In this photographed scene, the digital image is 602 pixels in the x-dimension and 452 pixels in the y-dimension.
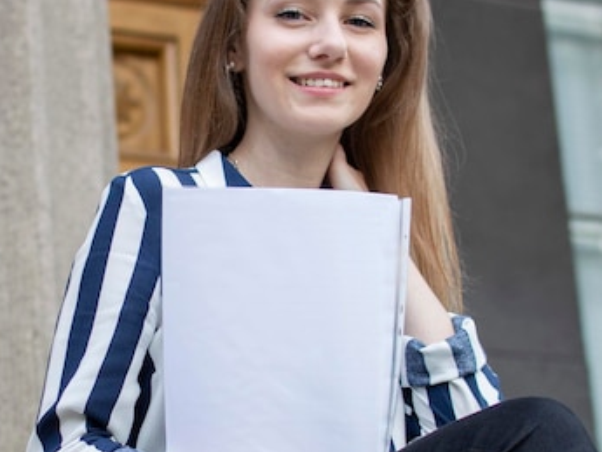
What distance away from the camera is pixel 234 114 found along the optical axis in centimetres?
308

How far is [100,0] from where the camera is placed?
16.4 ft

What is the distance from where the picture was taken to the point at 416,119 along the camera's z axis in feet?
10.6

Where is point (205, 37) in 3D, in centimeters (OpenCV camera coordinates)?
(-14, -28, 314)

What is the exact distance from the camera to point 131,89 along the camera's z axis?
7.35m

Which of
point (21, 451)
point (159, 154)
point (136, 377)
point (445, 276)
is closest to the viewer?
point (136, 377)

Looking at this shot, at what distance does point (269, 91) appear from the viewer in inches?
119

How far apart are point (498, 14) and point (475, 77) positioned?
29 centimetres

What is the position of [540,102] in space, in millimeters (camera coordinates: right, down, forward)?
(915, -474, 8060)

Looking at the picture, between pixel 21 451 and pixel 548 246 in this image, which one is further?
pixel 548 246

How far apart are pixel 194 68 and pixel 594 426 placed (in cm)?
492

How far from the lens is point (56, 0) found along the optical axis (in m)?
4.85

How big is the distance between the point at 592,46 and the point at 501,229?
1.08 meters

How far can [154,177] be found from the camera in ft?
9.24

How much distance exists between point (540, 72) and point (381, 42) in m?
5.05

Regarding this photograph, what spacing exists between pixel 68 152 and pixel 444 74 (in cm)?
328

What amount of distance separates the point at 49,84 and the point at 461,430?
2524mm

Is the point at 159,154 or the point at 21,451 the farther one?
the point at 159,154

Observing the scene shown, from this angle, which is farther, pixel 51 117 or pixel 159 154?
pixel 159 154

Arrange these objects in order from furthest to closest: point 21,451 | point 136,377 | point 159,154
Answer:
1. point 159,154
2. point 21,451
3. point 136,377

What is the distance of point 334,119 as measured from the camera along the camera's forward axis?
9.95 ft

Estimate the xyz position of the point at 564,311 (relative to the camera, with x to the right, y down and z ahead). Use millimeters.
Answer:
(981, 319, 7830)

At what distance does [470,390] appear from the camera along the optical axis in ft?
9.34
